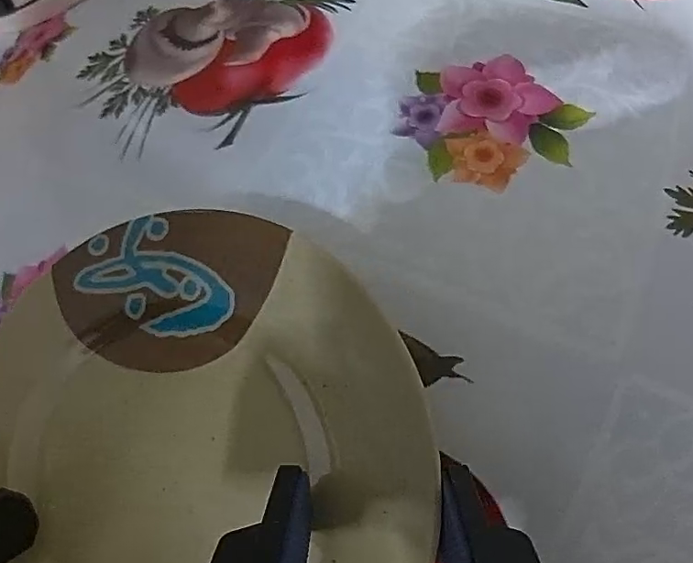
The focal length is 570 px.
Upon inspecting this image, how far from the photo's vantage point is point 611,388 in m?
0.13

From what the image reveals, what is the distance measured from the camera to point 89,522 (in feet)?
0.44

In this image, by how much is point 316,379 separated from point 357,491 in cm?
2.8

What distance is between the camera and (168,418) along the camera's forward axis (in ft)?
0.46

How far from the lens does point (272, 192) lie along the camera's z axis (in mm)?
173

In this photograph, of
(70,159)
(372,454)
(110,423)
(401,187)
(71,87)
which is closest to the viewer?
(372,454)

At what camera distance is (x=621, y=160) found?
152 millimetres

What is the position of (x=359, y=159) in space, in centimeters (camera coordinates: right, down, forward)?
(0.4, -3.8, 17.1)

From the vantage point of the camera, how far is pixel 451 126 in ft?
0.55

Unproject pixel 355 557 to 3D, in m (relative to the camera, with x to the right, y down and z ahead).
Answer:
(0.002, 0.059, 0.110)

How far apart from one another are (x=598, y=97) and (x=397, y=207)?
7.7cm

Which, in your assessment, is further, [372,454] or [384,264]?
[384,264]

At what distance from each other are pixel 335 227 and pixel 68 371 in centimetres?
9.0

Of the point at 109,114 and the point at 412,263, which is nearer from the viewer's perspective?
the point at 412,263

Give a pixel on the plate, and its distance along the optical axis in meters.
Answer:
(183, 493), 0.132 meters

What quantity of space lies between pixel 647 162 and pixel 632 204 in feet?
0.06

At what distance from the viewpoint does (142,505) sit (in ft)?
0.44

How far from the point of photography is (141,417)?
14.1cm
